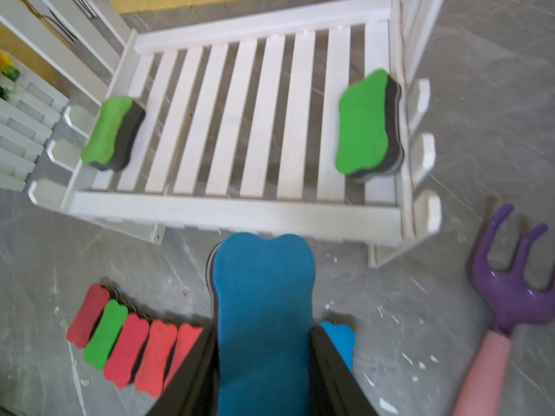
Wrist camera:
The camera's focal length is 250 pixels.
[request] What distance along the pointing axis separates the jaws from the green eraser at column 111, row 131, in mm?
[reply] 173 millimeters
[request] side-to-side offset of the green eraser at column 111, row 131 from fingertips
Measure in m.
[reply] Left: 0.143 meters
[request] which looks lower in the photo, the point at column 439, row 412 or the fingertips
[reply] The point at column 439, row 412
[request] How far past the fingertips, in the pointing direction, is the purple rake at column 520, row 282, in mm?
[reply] 120 millimeters
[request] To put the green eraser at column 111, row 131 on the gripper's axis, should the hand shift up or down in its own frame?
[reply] Up
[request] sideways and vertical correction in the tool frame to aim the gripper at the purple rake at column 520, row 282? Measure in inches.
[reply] Right: 10.0 inches, down: 3.5 inches
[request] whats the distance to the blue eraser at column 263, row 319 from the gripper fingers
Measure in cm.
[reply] 1.4 centimeters
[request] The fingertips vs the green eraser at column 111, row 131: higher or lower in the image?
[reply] Lower
